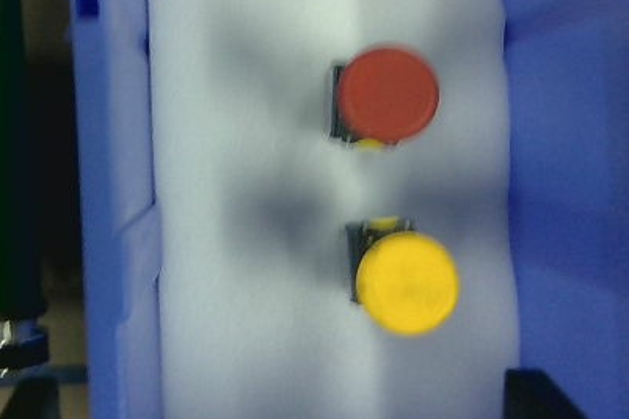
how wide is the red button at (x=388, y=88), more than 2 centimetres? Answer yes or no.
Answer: Yes.
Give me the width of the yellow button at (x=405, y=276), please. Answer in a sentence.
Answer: Edge to edge, the yellow button at (x=405, y=276) spans 3.8 centimetres.
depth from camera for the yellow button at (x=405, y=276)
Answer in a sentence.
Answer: Along the camera's viewing axis, the yellow button at (x=405, y=276) is 27.4 centimetres out.
